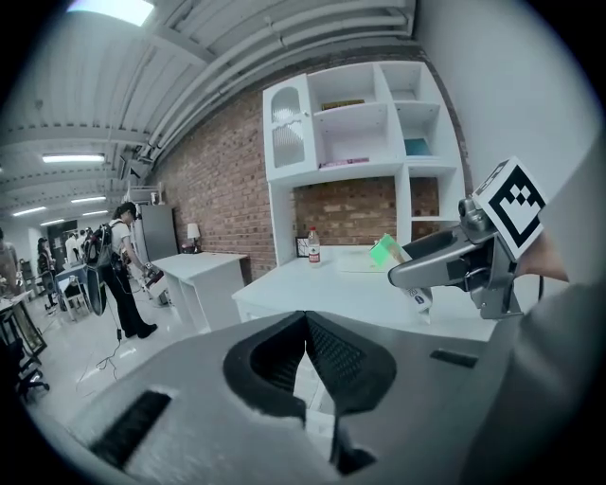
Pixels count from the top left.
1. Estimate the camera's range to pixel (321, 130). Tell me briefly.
From where the picture was taken, pixel (321, 130) is about 756 millimeters away.
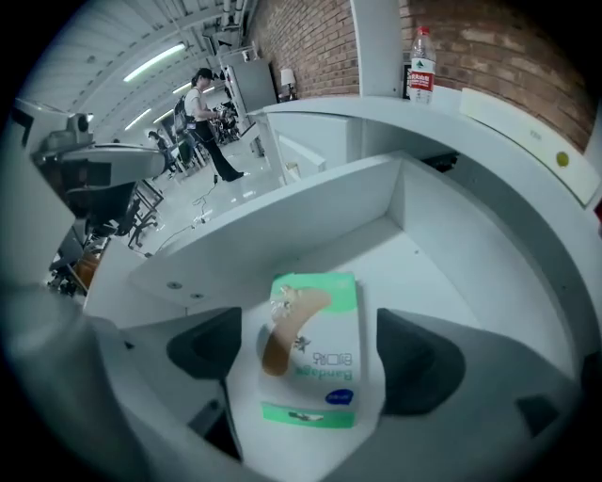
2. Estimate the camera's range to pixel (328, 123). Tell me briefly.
From where the picture was taken, pixel (328, 123) is about 129 millimeters away.
